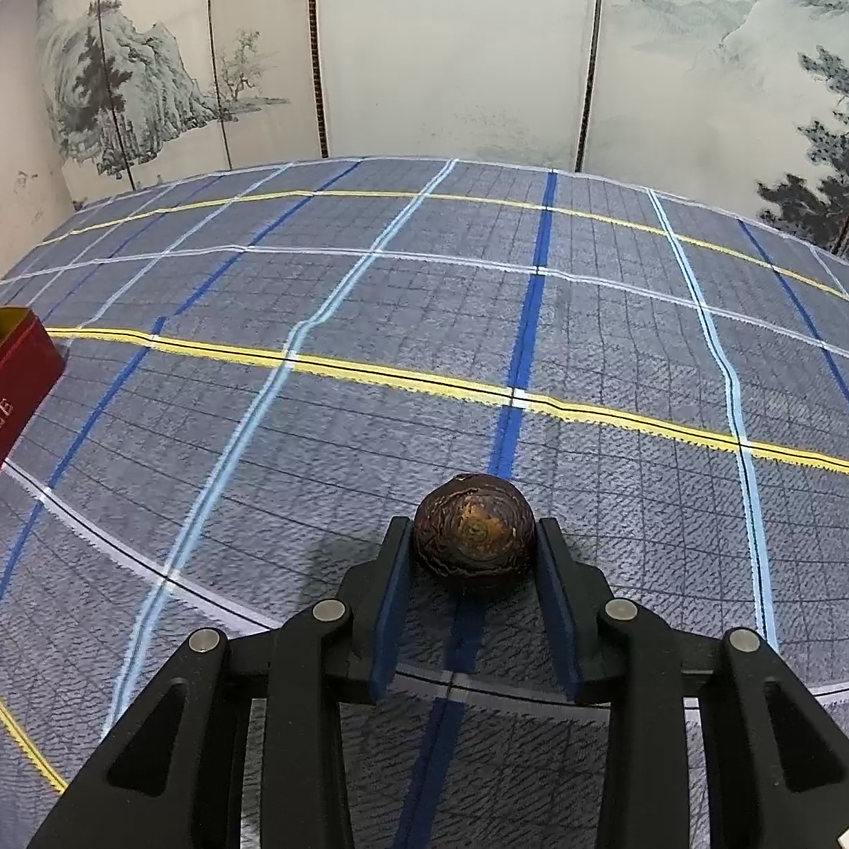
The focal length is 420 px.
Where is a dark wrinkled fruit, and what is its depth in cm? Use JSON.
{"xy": [473, 527], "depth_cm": 10.7}
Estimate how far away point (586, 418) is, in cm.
16.4
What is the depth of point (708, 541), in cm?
13.0
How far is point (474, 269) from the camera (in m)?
0.235
